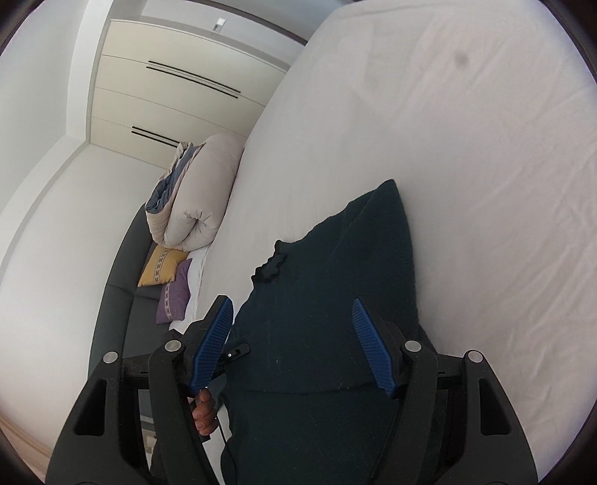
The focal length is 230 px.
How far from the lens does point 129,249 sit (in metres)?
1.706

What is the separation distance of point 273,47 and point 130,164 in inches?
83.79

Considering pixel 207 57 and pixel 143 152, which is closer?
pixel 207 57

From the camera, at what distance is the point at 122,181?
2.053 meters

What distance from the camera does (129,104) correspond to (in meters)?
1.686

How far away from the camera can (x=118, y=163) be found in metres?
2.090

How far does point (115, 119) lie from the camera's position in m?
1.771

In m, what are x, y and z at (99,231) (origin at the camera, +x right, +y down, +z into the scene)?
(-1.974, -0.143, 1.723)

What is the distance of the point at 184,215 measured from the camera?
3.960 ft

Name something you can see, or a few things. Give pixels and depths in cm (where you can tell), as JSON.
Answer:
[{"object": "dark sofa", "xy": [116, 299], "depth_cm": 146.3}, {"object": "bed", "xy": [485, 187]}, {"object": "yellow cushion", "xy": [161, 267], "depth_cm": 151.5}, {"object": "sweater", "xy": [336, 299]}, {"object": "cream wardrobe", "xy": [168, 101], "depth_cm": 181.8}, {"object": "rolled duvet", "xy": [198, 198], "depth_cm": 123.3}]

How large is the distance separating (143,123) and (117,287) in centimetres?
179.2

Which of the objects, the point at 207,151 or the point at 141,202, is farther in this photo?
the point at 141,202

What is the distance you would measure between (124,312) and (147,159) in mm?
1860

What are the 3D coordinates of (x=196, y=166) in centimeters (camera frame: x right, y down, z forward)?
(-63.5, -51.2, 133.8)

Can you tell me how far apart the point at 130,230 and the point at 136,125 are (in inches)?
49.13

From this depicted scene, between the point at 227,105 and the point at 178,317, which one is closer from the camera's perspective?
the point at 178,317

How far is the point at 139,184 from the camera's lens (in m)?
2.172

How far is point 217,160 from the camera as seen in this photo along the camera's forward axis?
4.539 ft
